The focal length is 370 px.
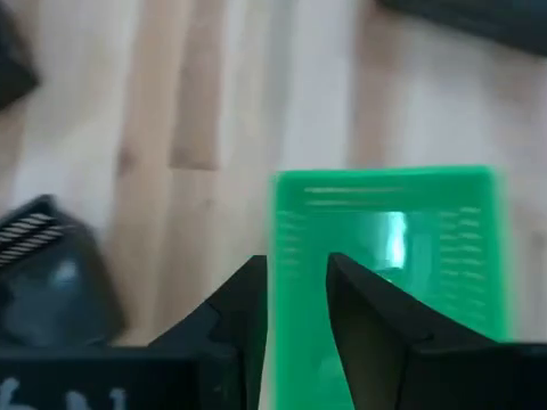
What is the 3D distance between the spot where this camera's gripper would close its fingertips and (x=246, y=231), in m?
0.168

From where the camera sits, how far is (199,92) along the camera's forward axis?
0.294m

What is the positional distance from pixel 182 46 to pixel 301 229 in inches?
7.24

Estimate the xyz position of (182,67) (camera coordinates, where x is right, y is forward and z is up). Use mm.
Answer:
(-75, 299, 113)

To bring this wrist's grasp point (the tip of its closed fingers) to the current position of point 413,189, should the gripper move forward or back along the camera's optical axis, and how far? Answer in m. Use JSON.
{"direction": "forward", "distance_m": 0.119}

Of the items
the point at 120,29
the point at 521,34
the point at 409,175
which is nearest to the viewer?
the point at 409,175

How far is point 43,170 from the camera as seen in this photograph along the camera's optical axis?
0.298 meters

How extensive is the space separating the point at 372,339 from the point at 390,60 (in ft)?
0.856

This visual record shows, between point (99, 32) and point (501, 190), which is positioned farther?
point (99, 32)

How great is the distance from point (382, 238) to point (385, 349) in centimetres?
19.4

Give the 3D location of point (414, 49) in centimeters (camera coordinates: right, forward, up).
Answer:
(10.7, 28.3, 11.9)

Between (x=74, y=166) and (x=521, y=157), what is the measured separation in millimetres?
339

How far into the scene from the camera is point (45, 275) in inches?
11.18

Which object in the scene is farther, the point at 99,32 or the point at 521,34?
the point at 99,32

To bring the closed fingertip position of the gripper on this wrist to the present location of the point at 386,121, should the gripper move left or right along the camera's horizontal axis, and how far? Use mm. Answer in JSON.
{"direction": "right", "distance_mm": 78}

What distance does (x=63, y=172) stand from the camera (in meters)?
0.296

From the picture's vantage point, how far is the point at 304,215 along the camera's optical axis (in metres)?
0.248

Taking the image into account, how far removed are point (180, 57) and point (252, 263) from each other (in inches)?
10.10

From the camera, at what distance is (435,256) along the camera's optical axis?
247 mm

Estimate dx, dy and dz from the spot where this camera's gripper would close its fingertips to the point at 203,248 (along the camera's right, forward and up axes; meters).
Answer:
(-0.060, 0.167, -0.014)

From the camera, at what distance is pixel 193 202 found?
11.09 inches

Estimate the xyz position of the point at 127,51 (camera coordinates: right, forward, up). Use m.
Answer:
(-0.124, 0.306, 0.130)

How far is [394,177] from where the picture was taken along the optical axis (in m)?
0.219

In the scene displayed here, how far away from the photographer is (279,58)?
0.957 ft

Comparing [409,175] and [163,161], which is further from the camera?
[163,161]

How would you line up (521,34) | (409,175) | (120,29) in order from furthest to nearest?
(120,29) → (521,34) → (409,175)

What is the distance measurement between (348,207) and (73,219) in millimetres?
210
